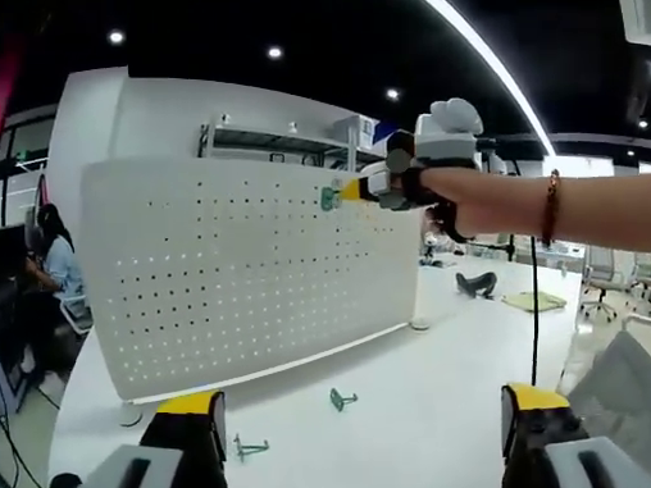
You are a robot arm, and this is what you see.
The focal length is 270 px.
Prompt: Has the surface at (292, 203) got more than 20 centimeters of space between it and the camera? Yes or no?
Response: Yes.

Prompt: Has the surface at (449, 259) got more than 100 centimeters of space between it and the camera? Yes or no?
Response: Yes.

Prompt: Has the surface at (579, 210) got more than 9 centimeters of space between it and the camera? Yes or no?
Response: Yes.

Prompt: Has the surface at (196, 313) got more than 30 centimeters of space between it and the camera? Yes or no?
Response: Yes.

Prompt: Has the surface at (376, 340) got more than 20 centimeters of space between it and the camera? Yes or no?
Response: Yes.

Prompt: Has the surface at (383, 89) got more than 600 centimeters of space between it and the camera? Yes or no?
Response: No.

